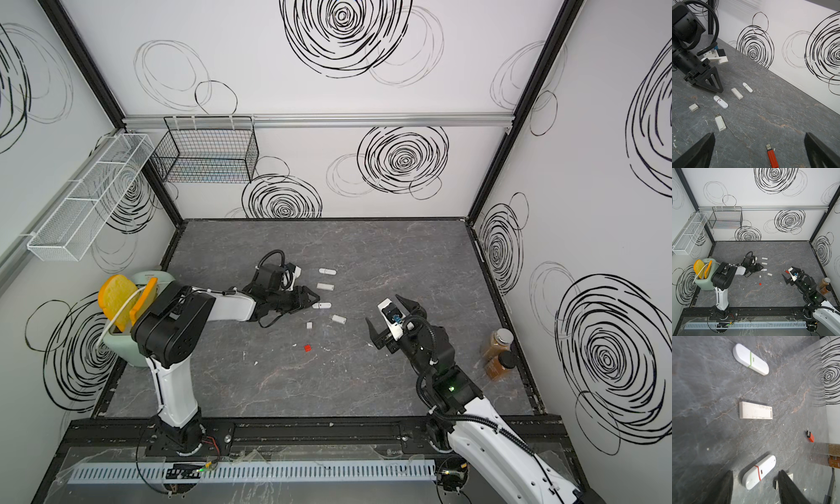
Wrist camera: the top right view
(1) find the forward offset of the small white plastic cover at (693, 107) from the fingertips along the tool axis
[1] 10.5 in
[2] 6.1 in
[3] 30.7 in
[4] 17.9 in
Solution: [2] 6.1 in
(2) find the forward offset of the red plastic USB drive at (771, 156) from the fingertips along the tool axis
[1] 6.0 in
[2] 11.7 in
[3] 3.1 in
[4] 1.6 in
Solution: [3] 3.1 in
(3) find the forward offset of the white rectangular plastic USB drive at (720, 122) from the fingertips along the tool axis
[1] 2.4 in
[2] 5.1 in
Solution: [2] 5.1 in
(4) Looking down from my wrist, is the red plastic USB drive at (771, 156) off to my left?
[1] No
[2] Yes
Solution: [1] No
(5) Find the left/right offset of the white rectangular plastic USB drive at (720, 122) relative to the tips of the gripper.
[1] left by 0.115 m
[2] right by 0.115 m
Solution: [1] left by 0.115 m
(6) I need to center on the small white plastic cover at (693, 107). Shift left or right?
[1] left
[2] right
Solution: [1] left
